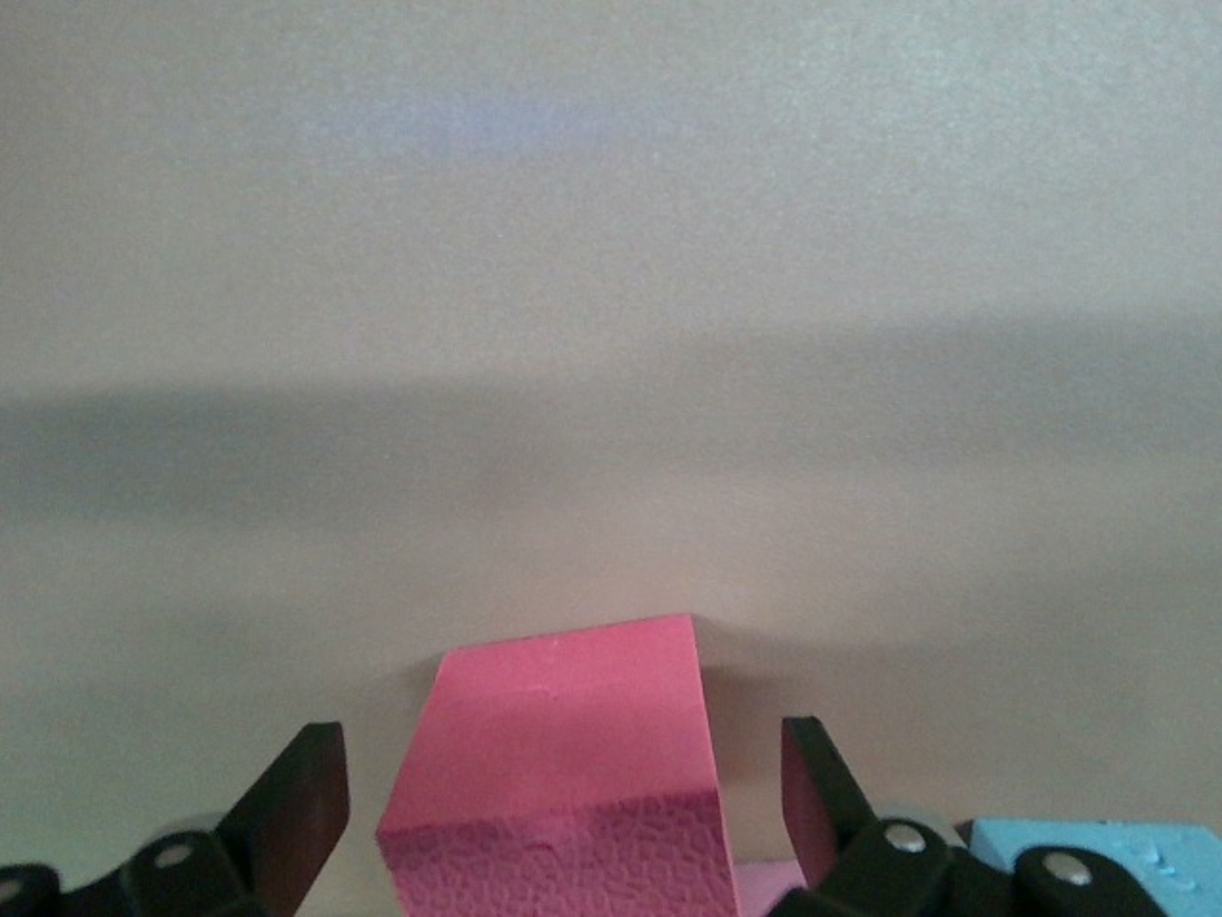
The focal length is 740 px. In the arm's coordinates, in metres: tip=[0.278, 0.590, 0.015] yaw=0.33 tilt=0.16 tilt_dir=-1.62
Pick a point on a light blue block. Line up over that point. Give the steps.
Light blue block: pixel (1173, 860)
Going straight down, the gripper lands at: (567, 730)
Offset right in the image ≈ 0.145 m
Offset up in the image ≈ -0.039 m
Image right, in the arm's axes = (cos(yaw), sin(yaw)) = (cos(0.33), sin(0.33)) = (0.946, 0.324)
Image up, in the arm's axes = (-sin(yaw), cos(yaw)) = (-0.324, 0.946)
Move = offset right · image right + offset up · image up = 0.145 · (0.946, 0.324) + (-0.039) · (-0.324, 0.946) = (0.150, 0.010) m
Target = tip + move = (0.278, 0.590) + (0.150, 0.010) = (0.428, 0.600) m
Distance to move = √(0.150² + 0.010²) = 0.150 m
Lined up already (within 0.02 m)? 0.150 ≥ 0.02, so no
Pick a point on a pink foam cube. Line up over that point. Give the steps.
Pink foam cube: pixel (558, 793)
Going straight down, the gripper lands at: (567, 730)
Offset right in the image ≈ 0.003 m
Offset up in the image ≈ 0.011 m (measured parallel to the ground, though from here the point appears below the landing spot)
Image right, in the arm's axes = (cos(yaw), sin(yaw)) = (cos(0.33), sin(0.33)) = (0.946, 0.324)
Image up, in the arm's axes = (-sin(yaw), cos(yaw)) = (-0.324, 0.946)
Move = offset right · image right + offset up · image up = 0.003 · (0.946, 0.324) + 0.011 · (-0.324, 0.946) = (-0.001, 0.011) m
Target = tip + move = (0.278, 0.590) + (-0.001, 0.011) = (0.277, 0.601) m
Distance to move = √((-0.001)² + 0.011²) = 0.011 m
Lined up already (within 0.02 m)? 0.011 < 0.02, so yes
